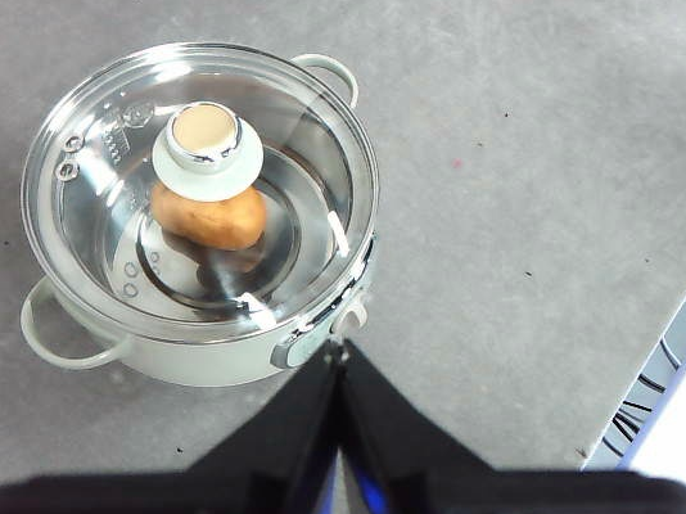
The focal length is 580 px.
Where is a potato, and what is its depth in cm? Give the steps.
Pixel: (229, 224)
Endpoints: (153, 213), (265, 219)
Apparent size = √((265 − 153)² + (219 − 213)²) = 112 px
Real size ≈ 8.7 cm
Depth = focal length × real size ÷ apparent size = 580 × 8.7 ÷ 112 = 45.1 cm
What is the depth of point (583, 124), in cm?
63.9
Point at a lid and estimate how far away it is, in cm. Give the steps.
Pixel: (194, 124)
Endpoints: (23, 193), (377, 193)
Apparent size = 377 − 23 = 354 px
Real size ≈ 23.8 cm
Depth = focal length × real size ÷ apparent size = 580 × 23.8 ÷ 354 = 39.0 cm
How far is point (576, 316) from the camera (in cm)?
54.2
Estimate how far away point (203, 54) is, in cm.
45.1
